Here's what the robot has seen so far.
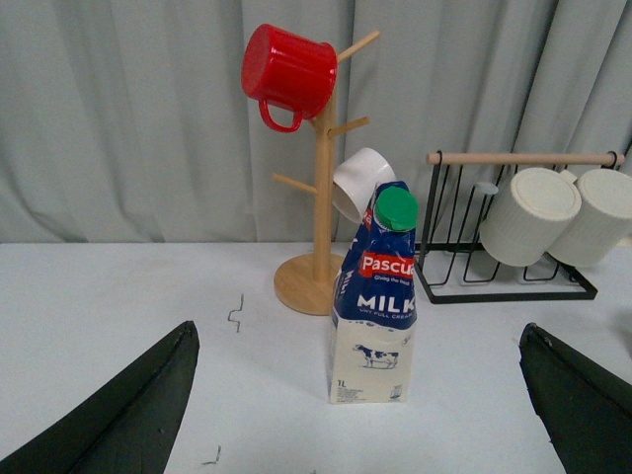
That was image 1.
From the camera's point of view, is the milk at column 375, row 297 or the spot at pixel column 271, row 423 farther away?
The spot at pixel column 271, row 423 is further.
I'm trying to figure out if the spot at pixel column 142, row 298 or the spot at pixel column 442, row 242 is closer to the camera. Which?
Should be the spot at pixel column 142, row 298.
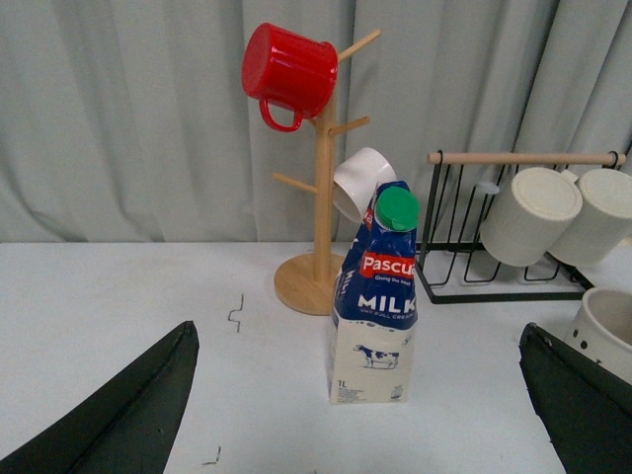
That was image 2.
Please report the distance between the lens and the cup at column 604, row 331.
34.8 centimetres or so.
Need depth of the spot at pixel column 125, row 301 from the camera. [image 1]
It's roughly 50.6 centimetres from the lens.
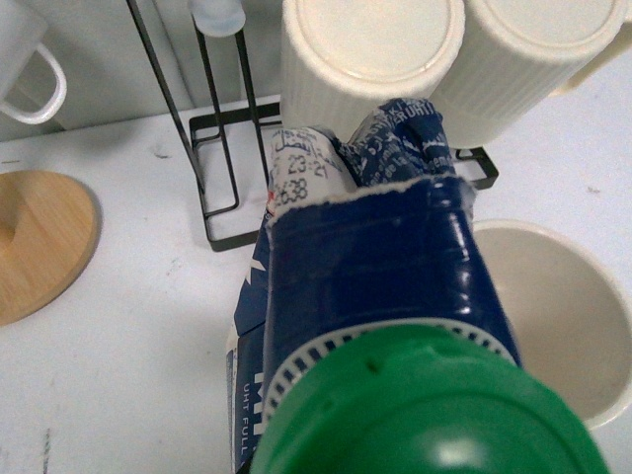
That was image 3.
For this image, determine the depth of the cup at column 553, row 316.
About 22.7 centimetres from the camera.
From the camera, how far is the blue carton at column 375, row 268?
Maybe 5.5 centimetres.
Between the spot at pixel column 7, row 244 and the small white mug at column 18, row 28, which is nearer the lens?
The small white mug at column 18, row 28 is closer to the camera.
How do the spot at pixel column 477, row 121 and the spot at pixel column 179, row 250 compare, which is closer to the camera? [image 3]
The spot at pixel column 477, row 121 is the nearer one.
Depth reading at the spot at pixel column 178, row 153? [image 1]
51.6 centimetres from the camera.
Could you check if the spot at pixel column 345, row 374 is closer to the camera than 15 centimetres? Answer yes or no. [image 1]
no
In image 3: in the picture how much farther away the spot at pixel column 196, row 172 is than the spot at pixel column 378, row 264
About 24.3 centimetres.
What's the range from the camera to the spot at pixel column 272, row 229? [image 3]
About 6.0 centimetres from the camera.
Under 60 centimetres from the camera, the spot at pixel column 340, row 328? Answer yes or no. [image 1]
yes
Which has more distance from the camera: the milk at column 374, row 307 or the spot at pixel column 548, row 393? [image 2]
The milk at column 374, row 307 lies farther out.
